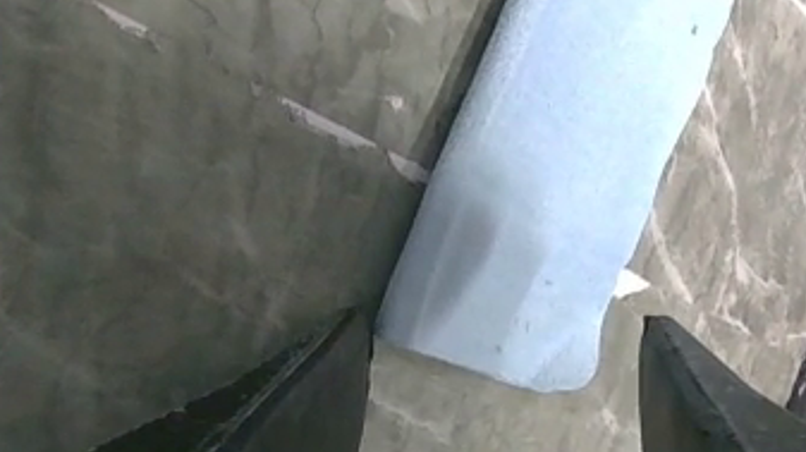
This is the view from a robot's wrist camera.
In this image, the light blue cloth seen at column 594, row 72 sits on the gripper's right.
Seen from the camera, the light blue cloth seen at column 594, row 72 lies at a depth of 7.1 in.
